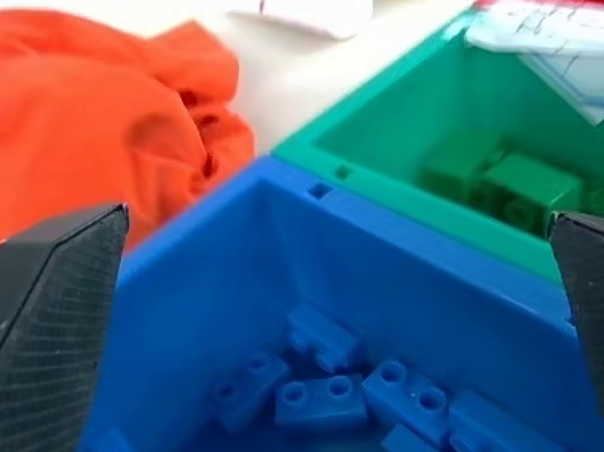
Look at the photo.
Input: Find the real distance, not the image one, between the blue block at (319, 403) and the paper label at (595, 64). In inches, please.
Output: around 6.4 inches
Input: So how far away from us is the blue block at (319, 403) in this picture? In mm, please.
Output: around 208 millimetres
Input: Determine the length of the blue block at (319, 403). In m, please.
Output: around 0.030 metres
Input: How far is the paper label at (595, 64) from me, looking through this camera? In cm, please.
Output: around 23.9 centimetres
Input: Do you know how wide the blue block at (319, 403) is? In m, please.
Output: around 0.016 metres
